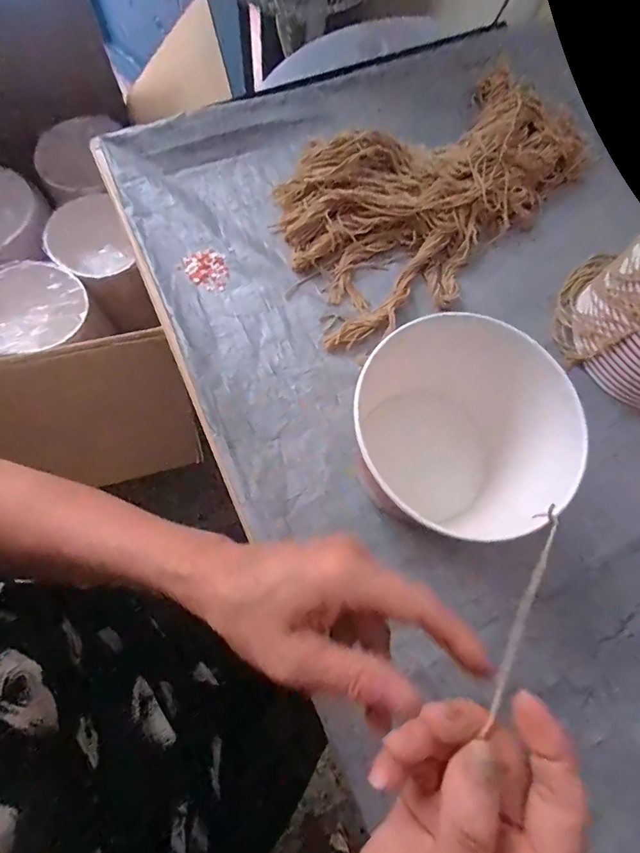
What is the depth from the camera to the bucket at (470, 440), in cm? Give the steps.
Edge pixels: (355, 428), (588, 428)
Physical size across the view ≈ 19.7 cm
Apparent size = 588 − 355 = 233 px
Focal length ≈ 440 px
Distance = focal length × physical size / apparent size = 440 × 19.7 / 233 = 37.2 cm
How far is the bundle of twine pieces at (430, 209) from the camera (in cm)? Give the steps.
Edge pixels: (291, 261), (585, 143)
Physical size across the view ≈ 36.4 cm
Apparent size = √((585 − 291)² + (261 − 143)²) = 317 px
Distance = focal length × physical size / apparent size = 440 × 36.4 / 317 = 50.5 cm
